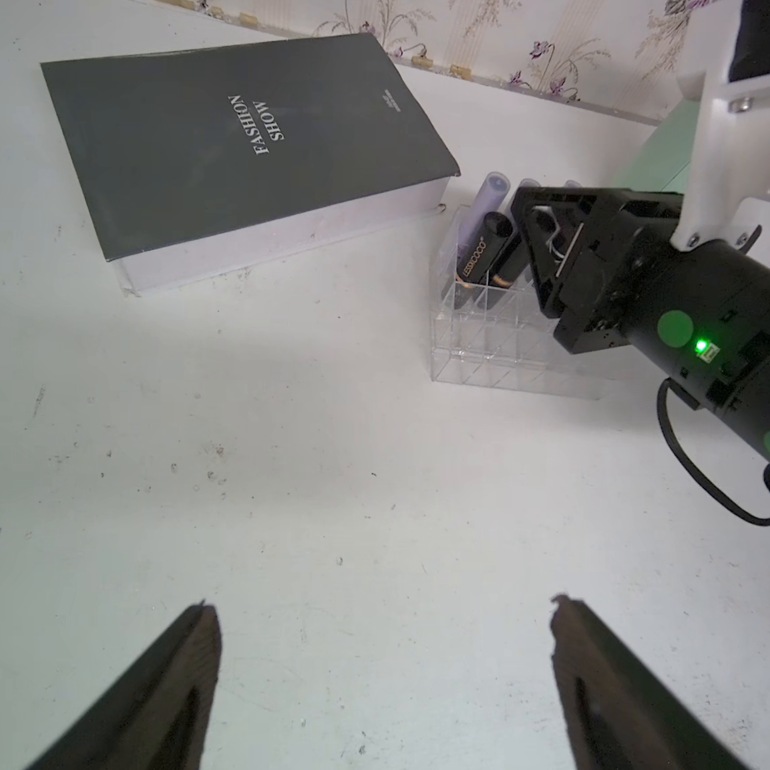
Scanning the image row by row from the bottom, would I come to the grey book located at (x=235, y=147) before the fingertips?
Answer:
no
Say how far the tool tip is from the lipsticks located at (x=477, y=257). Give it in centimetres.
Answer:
23.9
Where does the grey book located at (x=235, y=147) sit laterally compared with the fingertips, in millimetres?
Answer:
left 111
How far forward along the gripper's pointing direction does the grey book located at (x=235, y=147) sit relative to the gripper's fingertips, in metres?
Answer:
0.297
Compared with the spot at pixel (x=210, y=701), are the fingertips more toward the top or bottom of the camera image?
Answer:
top
